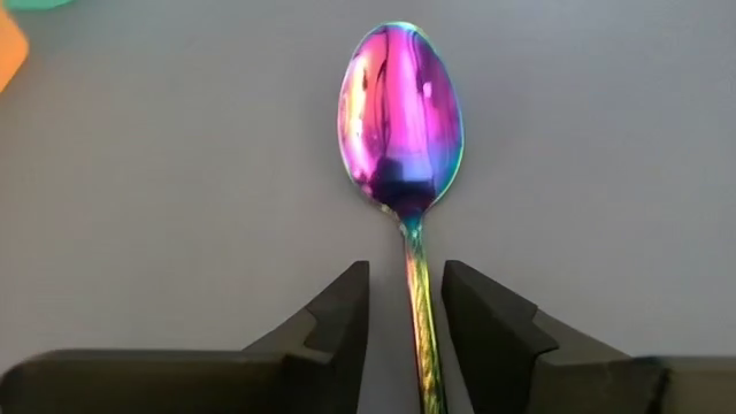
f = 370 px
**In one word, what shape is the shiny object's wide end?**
Oval

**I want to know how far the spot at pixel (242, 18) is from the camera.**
6.1 inches

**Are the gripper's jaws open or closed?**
Open

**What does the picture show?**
A shiny rainbow-colored spoon lies on a gray surface, with its handle between two dark gripper jaws.

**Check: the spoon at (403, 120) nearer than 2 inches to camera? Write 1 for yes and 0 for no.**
0

